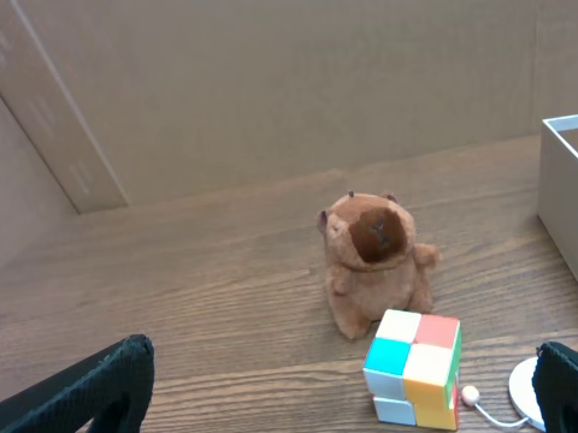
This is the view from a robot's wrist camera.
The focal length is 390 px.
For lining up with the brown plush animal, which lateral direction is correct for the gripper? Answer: Right
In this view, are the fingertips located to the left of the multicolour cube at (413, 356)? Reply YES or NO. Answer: YES
